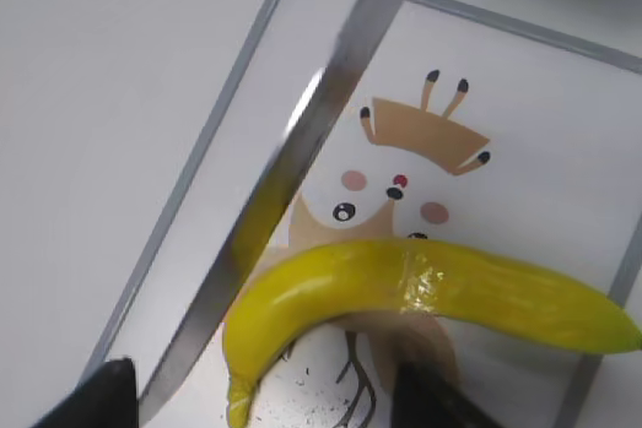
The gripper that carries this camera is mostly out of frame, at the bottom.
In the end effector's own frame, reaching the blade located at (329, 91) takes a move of 3.8 cm right, 3.7 cm up and 23.4 cm forward.
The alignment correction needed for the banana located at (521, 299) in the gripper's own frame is 11.1 cm right and 3.9 cm down.
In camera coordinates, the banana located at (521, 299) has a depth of 25.7 cm.
